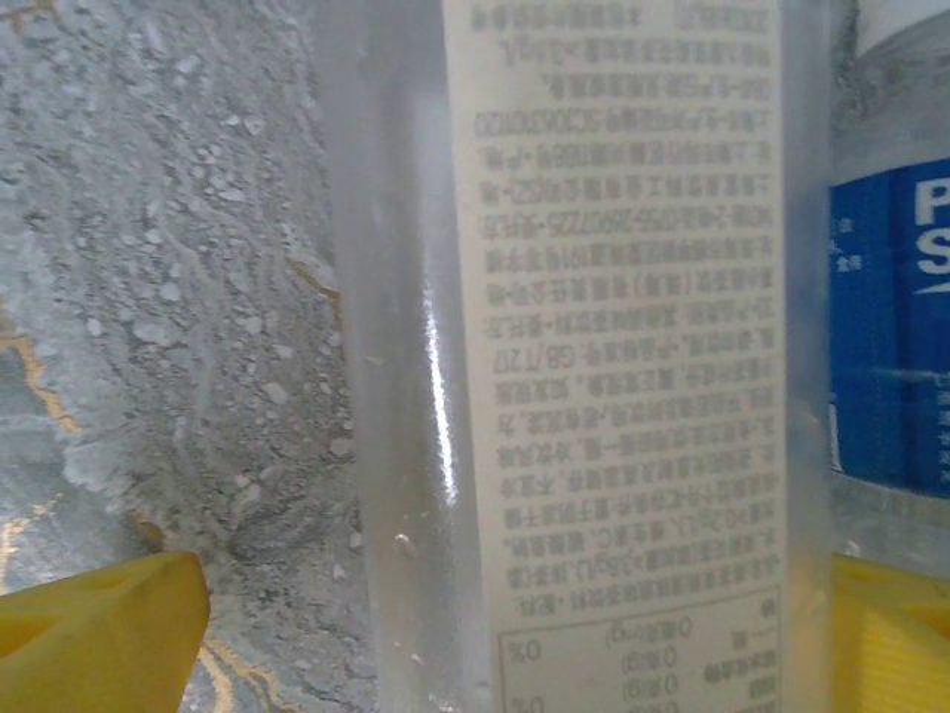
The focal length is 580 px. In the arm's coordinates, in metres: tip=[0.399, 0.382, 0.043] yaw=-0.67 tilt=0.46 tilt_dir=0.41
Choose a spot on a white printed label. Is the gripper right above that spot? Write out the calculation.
White printed label: pixel (594, 358)
Going straight down, the gripper lands at: (483, 576)
Error right in the image ≈ 0.002 m
Error up in the image ≈ 0.036 m
Image right, in the arm's axes = (cos(yaw), sin(yaw)) = (cos(-0.67), sin(-0.67)) = (0.784, -0.621)
Image up, in the arm's axes = (-sin(yaw), cos(yaw)) = (0.621, 0.784)
Move = error right × image right + error up × image up = 0.002 × (0.784, -0.621) + 0.036 × (0.621, 0.784) = (0.024, 0.027) m
Goal = tip + move = (0.399, 0.382) + (0.024, 0.027) = (0.423, 0.409) m
Distance to move = √(0.024² + 0.027²) = 0.036 m
Lined up (within 0.02 m)? 0.036 ≥ 0.02, so no
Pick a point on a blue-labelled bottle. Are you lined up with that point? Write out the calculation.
Blue-labelled bottle: pixel (891, 342)
Going straight down, the gripper lands at: (483, 576)
Error right in the image ≈ 0.054 m
Error up in the image ≈ 0.036 m
Image right, in the arm's axes = (cos(yaw), sin(yaw)) = (cos(-0.67), sin(-0.67)) = (0.784, -0.621)
Image up, in the arm's axes = (-sin(yaw), cos(yaw)) = (0.621, 0.784)
Move = error right × image right + error up × image up = 0.054 × (0.784, -0.621) + 0.036 × (0.621, 0.784) = (0.065, -0.005) m
Goal = tip + move = (0.399, 0.382) + (0.065, -0.005) = (0.464, 0.377) m
Distance to move = √(0.065² + (-0.005)²) = 0.065 m
Lined up (within 0.02 m)? 0.065 ≥ 0.02, so no
